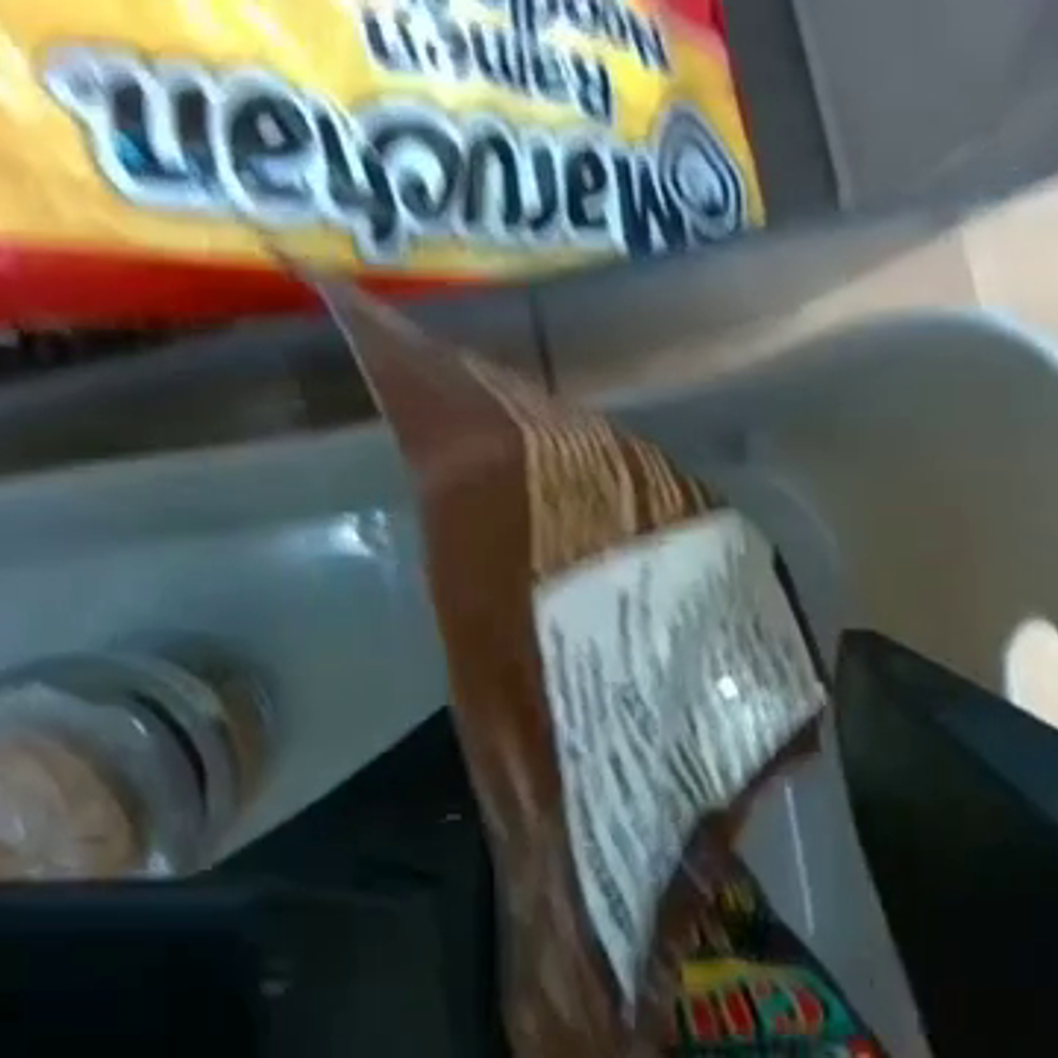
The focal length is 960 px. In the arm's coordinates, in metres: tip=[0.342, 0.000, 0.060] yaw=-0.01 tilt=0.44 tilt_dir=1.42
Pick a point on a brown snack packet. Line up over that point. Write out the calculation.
Brown snack packet: pixel (606, 677)
Where the gripper would land: (718, 681)
Gap right in the picture ≈ -0.014 m
Gap up in the picture ≈ 0.003 m
Picture right, in the arm's axes = (cos(yaw), sin(yaw)) = (cos(-0.01), sin(-0.01)) = (1.000, -0.010)
Picture up, in the arm's axes = (-sin(yaw), cos(yaw)) = (0.010, 1.000)
Move = gap right × picture right + gap up × picture up = -0.014 × (1.000, -0.010) + 0.003 × (0.010, 1.000) = (-0.014, 0.003) m
Target = tip + move = (0.342, 0.000) + (-0.014, 0.003) = (0.328, 0.003) m
Length of the move = √((-0.014)² + 0.003²) = 0.014 m
Lined up to begin with (within 0.02 m)? 0.014 < 0.02, so yes
